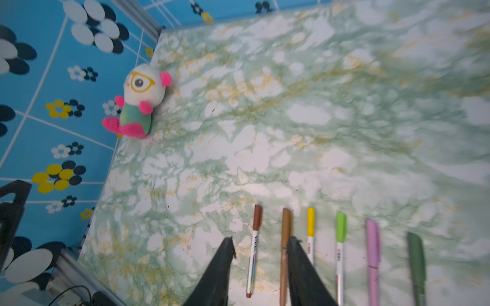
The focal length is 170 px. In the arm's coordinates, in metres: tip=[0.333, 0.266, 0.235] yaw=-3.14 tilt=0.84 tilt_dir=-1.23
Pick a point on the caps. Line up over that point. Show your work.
Caps: pixel (310, 222)
Spot straight below the gripper: (301, 219)
Error right in the picture ≈ 0.015 m
Error up in the picture ≈ -0.002 m
Picture right, in the arm's axes = (cos(yaw), sin(yaw)) = (cos(-3.14), sin(-3.14)) = (-1.000, -0.002)
Picture up, in the arm's axes = (-sin(yaw), cos(yaw)) = (0.002, -1.000)
Move = error right × picture right + error up × picture up = 0.015 × (-1.000, -0.002) + (-0.002) × (0.002, -1.000) = (-0.015, 0.002) m
New position = tip + move = (0.333, 0.266) + (-0.015, 0.002) = (0.318, 0.268) m
Distance to move = √((-0.015)² + 0.002²) = 0.015 m
Lined up already (within 0.02 m)? 0.015 < 0.02, so yes
